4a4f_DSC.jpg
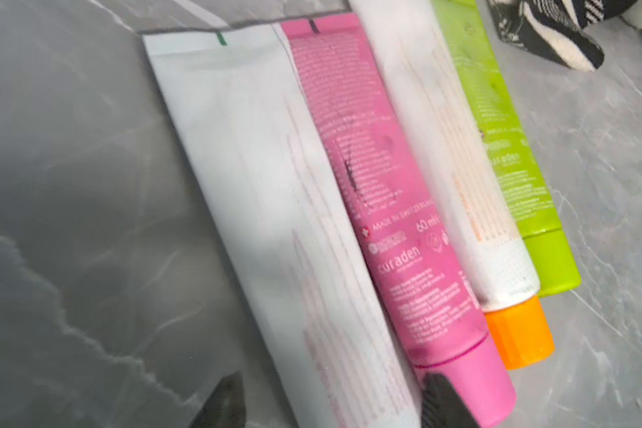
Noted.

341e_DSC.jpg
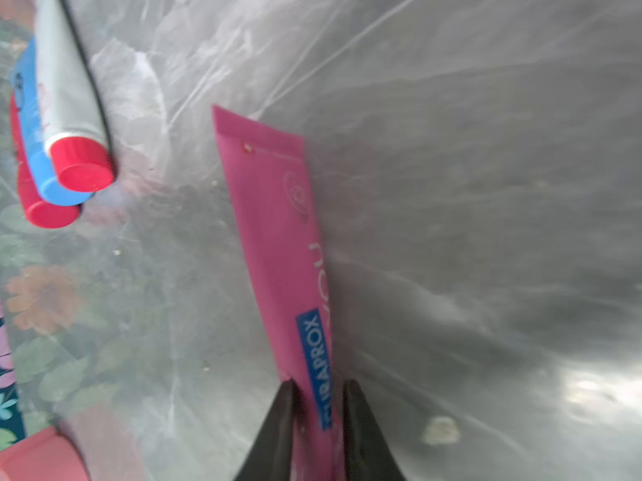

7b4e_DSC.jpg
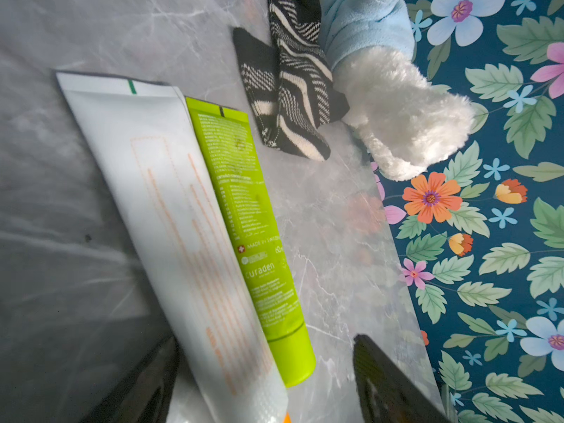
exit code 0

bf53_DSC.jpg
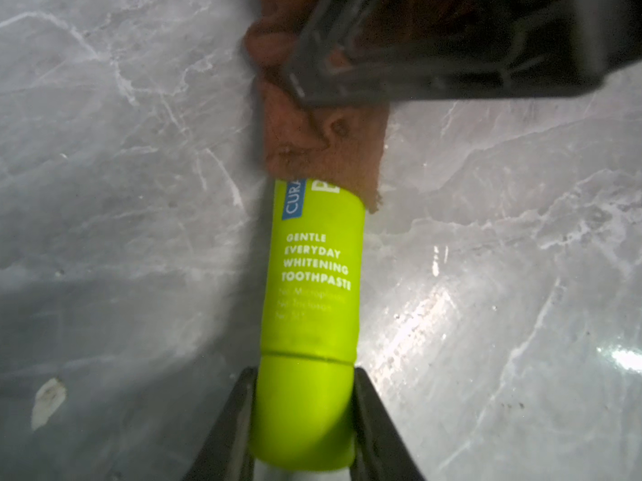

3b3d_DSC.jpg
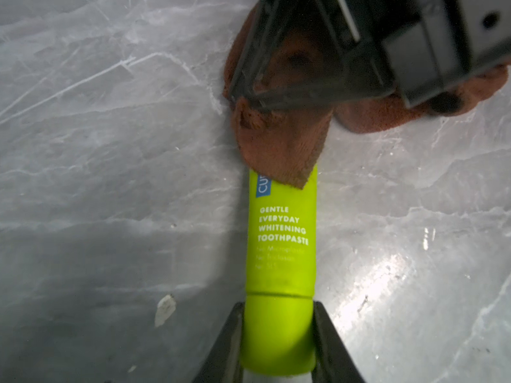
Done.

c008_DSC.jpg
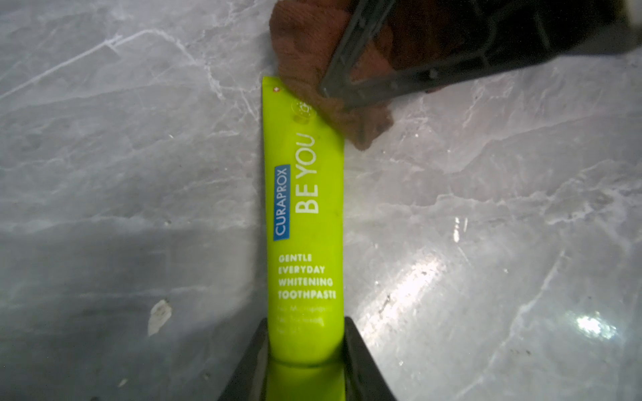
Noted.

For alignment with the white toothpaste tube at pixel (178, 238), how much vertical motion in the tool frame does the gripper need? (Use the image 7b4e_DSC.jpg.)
up 1.5 inches

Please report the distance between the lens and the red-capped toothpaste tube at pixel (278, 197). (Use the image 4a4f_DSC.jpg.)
5.1 inches

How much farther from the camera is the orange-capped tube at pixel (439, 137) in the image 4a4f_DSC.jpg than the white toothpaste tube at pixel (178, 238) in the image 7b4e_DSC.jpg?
3.2 inches

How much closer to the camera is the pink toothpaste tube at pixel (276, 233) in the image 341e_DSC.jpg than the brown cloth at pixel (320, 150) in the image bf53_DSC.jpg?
1.1 inches

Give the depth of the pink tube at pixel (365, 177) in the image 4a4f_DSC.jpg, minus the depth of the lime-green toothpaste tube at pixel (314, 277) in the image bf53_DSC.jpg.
2.4 inches

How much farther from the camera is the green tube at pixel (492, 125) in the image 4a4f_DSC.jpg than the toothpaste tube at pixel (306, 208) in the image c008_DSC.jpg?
4.0 inches

